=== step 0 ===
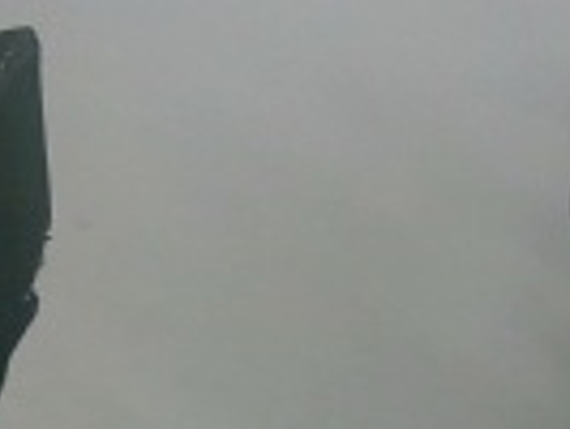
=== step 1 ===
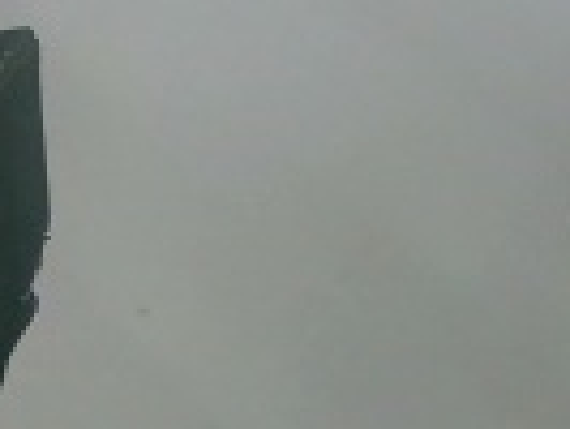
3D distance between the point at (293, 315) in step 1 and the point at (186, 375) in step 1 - 3cm
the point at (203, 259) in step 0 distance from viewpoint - 23cm
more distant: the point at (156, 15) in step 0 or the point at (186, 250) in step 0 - the point at (156, 15) in step 0
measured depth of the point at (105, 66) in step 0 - 27cm
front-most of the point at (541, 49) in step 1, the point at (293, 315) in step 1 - the point at (293, 315) in step 1
